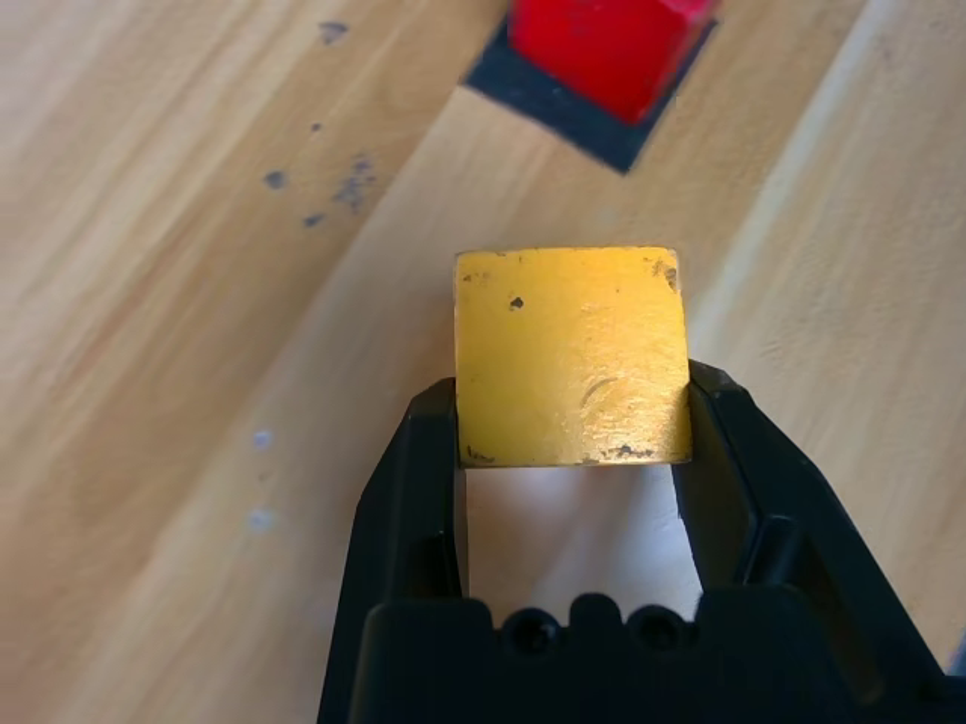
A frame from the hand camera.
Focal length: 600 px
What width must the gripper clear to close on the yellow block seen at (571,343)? 3.8 cm
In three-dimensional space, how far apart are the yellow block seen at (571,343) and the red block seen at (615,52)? 7.5 cm
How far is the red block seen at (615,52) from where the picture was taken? 13.2 cm
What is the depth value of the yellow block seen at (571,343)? 9.9 cm
